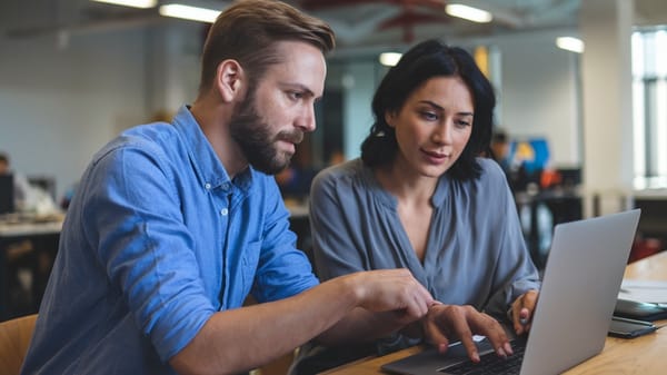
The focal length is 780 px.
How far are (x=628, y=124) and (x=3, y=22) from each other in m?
8.71

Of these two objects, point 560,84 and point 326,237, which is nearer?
point 326,237

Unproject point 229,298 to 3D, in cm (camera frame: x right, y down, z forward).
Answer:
(-19, 20, 141)

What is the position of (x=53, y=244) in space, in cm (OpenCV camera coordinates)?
(-230, 47, 643)

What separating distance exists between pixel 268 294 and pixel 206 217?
334 mm

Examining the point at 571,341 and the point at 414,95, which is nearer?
the point at 571,341

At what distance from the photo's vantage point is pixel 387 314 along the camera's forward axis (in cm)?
151

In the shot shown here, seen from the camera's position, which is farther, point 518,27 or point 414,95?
point 518,27

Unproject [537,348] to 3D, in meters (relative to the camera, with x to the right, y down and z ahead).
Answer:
(0.29, 0.23, 1.09)

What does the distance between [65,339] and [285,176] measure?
6.59 metres

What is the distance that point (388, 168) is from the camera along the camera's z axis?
6.61 feet

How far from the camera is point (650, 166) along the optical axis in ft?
42.1

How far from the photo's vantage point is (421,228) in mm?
1936

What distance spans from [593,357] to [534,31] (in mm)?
11345

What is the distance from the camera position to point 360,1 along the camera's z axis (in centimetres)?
850

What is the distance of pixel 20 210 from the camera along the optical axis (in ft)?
22.2

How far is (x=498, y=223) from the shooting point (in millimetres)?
1938

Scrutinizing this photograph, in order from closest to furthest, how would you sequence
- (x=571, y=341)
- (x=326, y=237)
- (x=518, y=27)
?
1. (x=571, y=341)
2. (x=326, y=237)
3. (x=518, y=27)

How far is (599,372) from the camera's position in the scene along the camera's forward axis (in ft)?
4.09

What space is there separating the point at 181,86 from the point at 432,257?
39.9ft

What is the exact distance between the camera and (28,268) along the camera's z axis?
688 centimetres

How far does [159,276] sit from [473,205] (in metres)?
1.04

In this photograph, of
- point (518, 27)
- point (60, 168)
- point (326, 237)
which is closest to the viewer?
point (326, 237)
